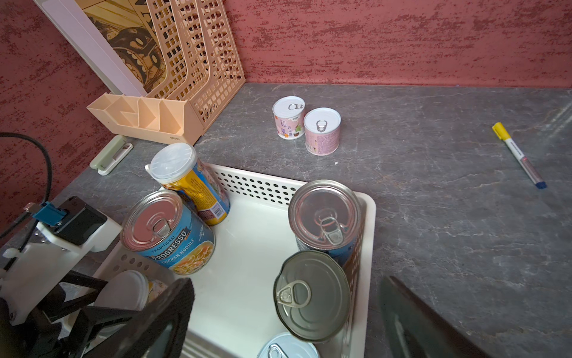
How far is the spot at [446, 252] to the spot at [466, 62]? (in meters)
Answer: 0.461
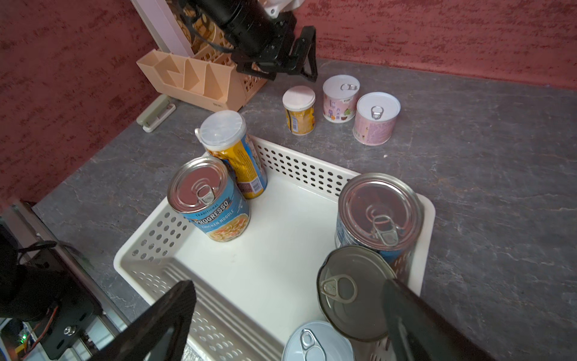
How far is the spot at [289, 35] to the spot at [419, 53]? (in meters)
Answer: 0.425
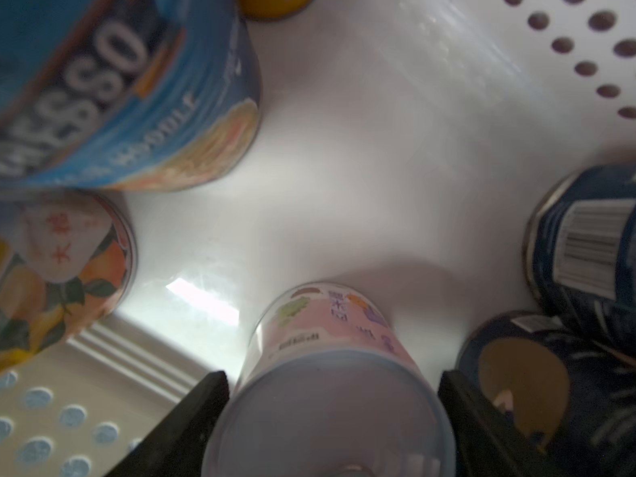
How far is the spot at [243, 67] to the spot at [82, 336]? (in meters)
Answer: 0.138
